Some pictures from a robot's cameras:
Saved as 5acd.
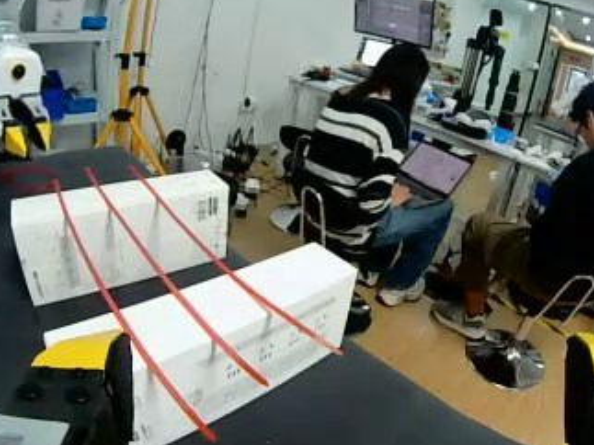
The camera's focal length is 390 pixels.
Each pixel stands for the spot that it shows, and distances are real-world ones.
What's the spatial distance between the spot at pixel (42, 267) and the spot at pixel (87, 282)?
Approx. 6.1 cm.

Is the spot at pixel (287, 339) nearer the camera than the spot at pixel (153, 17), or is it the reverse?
The spot at pixel (287, 339).

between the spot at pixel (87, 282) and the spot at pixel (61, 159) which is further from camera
The spot at pixel (61, 159).

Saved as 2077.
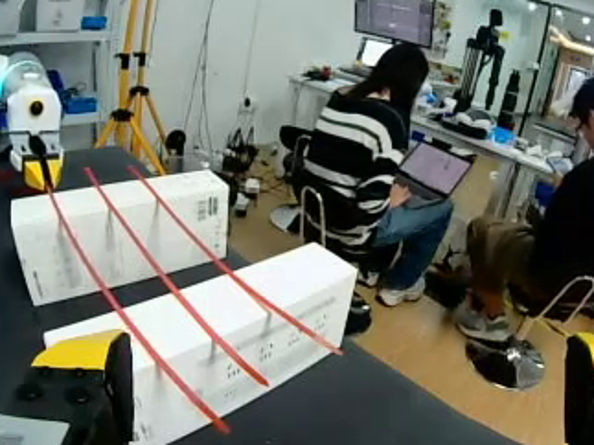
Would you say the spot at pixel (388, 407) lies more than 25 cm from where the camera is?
Yes.

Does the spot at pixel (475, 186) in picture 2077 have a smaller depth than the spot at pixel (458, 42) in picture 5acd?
Yes.

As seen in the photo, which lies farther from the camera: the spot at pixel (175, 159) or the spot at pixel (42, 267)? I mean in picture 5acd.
The spot at pixel (175, 159).

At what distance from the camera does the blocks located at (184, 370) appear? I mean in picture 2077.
Approx. 26.1 cm.

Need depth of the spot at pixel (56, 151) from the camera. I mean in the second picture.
Approx. 46.6 cm.

